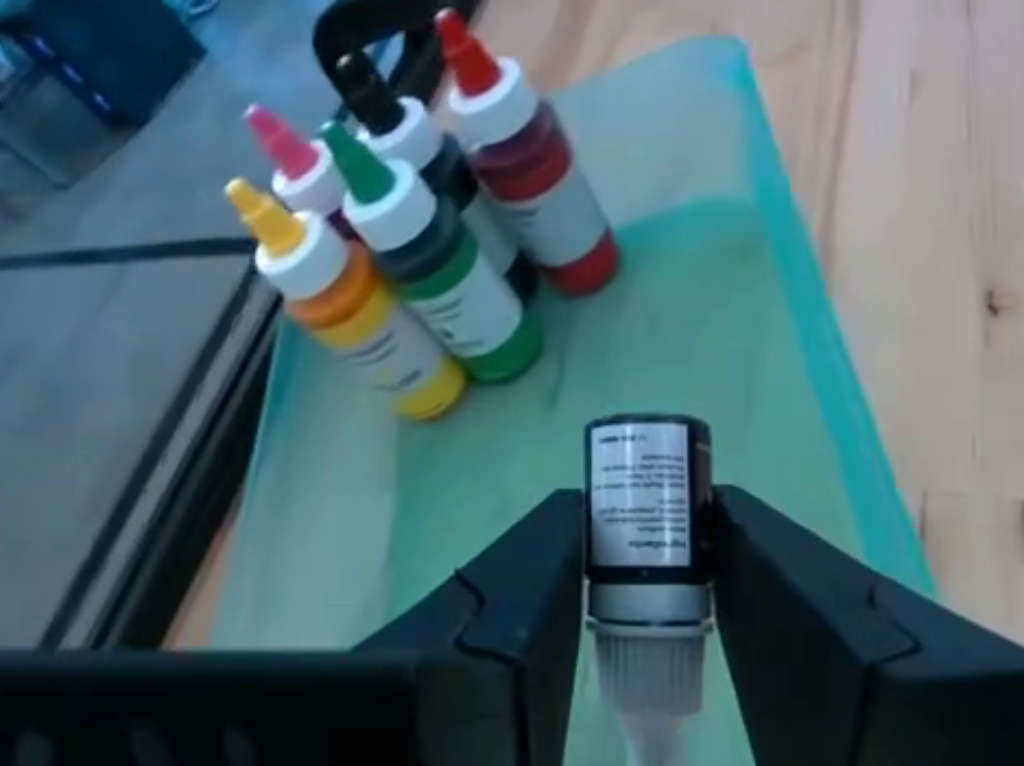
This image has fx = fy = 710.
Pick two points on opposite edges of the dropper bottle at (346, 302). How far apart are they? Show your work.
Physical size ≈ 11.5 cm
Edge pixels: (228, 184), (450, 406)
Size in the image = √((450 - 228)² + (406 - 184)²) = 314 px
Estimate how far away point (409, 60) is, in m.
0.433
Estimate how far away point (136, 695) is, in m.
0.035
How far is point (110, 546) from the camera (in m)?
1.580
